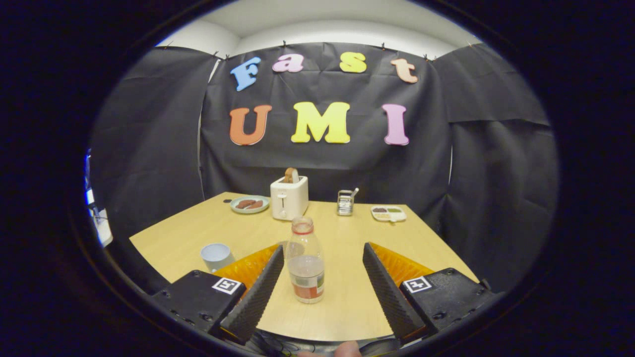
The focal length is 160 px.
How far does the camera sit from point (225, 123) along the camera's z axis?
0.99 metres

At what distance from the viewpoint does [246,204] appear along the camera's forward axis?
2.459ft

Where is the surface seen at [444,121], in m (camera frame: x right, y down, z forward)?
(0.840, -0.498, 0.802)

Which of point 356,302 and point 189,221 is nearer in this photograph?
point 356,302

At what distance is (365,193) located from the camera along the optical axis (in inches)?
36.88

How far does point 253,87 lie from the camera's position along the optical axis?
935 mm

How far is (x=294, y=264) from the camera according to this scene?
21.4 centimetres

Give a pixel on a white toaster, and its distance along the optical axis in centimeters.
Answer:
(289, 198), 61.3 centimeters

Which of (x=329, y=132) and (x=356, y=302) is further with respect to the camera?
(x=329, y=132)

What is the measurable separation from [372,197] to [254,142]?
85.7 cm

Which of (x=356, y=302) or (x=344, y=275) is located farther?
(x=344, y=275)

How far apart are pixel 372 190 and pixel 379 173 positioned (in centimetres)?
12.2

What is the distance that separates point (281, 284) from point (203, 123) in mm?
1389

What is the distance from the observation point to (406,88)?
0.81m

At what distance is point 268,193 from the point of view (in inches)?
39.02

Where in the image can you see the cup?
(216,256)

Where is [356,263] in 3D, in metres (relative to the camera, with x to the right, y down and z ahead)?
(0.092, 0.242, 0.381)

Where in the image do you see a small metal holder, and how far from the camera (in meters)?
[345,202], 0.693 meters

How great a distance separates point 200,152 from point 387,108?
143.0cm

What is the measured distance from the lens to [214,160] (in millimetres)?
1039

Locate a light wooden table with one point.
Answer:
(347,307)

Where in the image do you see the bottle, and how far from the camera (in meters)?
[305,259], 0.213 meters

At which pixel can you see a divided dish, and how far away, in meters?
(388, 213), 0.659 meters
